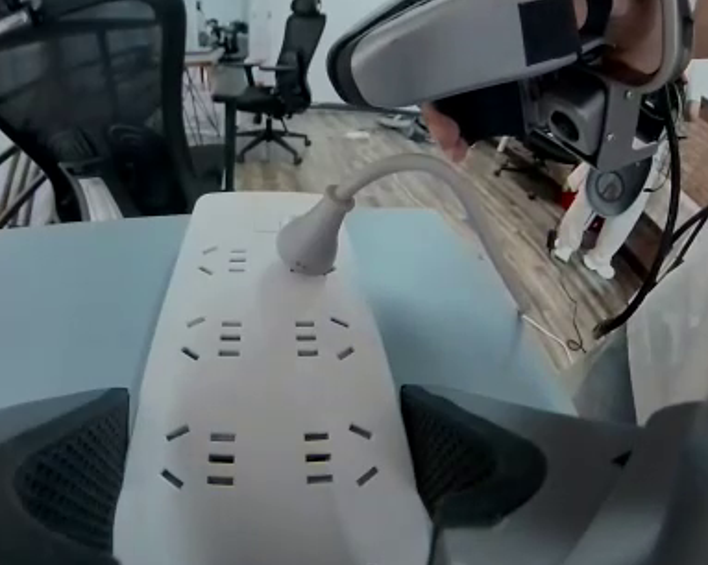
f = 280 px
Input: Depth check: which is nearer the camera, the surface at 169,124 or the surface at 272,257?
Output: The surface at 272,257.
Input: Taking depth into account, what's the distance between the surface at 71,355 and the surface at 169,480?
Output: 9.4 cm.
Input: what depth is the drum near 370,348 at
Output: No drum visible.
